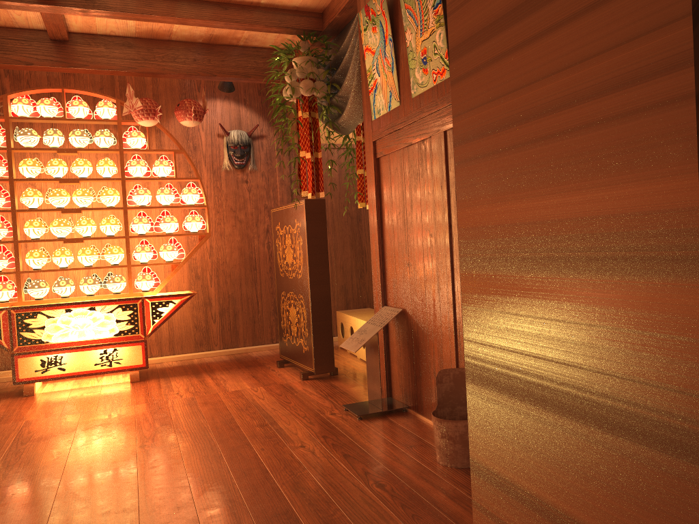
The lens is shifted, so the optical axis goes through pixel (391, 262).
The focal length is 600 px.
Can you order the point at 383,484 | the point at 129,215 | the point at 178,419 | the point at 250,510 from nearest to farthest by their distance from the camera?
the point at 250,510 → the point at 383,484 → the point at 178,419 → the point at 129,215

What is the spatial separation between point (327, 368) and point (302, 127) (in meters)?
1.65

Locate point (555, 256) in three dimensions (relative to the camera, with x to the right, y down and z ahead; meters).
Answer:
(0.08, 0.00, 0.30)

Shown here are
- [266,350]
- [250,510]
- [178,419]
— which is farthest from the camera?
[266,350]

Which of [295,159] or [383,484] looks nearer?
[383,484]

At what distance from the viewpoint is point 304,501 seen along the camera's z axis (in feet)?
7.18

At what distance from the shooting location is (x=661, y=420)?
249 millimetres

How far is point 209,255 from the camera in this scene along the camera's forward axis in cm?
544

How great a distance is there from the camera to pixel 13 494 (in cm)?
240

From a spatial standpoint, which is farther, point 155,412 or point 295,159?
point 295,159

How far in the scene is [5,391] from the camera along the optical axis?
4.35 m

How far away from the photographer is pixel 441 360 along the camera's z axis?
2.89 m

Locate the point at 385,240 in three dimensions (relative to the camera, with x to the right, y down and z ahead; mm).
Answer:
(-36, -123, 3439)

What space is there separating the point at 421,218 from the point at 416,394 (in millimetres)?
929

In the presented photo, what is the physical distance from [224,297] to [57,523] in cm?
345

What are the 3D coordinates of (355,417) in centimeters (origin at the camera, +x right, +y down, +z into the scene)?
(-19, 83, 323)

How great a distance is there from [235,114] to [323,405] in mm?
3154

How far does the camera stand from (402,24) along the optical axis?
9.86 feet

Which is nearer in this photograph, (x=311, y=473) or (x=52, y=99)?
(x=311, y=473)

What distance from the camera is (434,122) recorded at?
2.79 m

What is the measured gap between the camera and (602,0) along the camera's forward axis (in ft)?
0.87

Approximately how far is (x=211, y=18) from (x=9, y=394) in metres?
2.96

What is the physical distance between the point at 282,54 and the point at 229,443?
2678 millimetres
